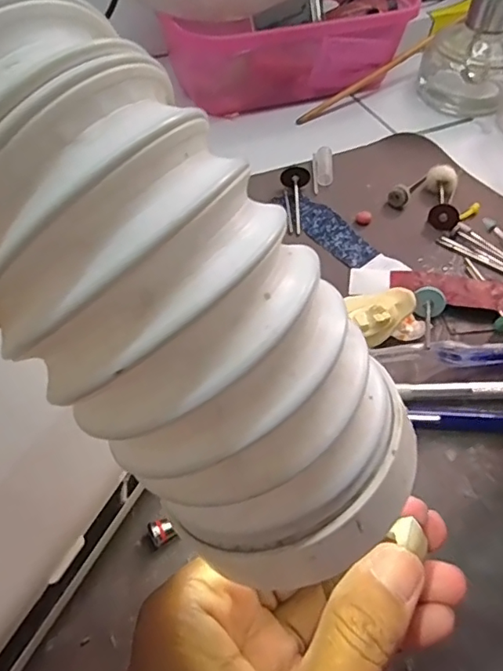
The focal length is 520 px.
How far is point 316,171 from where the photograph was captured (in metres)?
0.343

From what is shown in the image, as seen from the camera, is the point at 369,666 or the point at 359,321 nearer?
the point at 369,666

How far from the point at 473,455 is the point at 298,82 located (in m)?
0.295

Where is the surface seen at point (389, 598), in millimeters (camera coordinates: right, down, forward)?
(37, 71, 142)

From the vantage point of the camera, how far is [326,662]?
0.421 feet

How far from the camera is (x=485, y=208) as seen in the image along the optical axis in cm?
32.4

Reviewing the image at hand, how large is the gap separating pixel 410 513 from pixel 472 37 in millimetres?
369

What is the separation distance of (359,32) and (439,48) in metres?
0.064

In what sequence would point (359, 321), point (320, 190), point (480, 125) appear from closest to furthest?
point (359, 321) < point (320, 190) < point (480, 125)

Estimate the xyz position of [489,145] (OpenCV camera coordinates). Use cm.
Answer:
(17.8, -14.3, 38.6)

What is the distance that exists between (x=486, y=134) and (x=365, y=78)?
104mm

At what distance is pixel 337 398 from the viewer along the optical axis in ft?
0.328

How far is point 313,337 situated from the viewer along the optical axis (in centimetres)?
9.5

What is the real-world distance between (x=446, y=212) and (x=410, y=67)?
18.8cm

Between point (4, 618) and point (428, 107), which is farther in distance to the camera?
point (428, 107)

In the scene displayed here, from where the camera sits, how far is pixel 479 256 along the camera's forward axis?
302 millimetres

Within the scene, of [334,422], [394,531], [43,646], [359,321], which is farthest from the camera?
[359,321]

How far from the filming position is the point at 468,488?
0.221 m

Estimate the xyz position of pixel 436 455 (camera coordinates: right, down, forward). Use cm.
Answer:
(8.1, 5.3, 23.0)

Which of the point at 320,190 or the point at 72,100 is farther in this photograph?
the point at 320,190

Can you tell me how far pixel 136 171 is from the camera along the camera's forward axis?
0.250 ft

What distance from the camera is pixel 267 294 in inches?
3.51

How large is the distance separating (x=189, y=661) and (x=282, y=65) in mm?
364
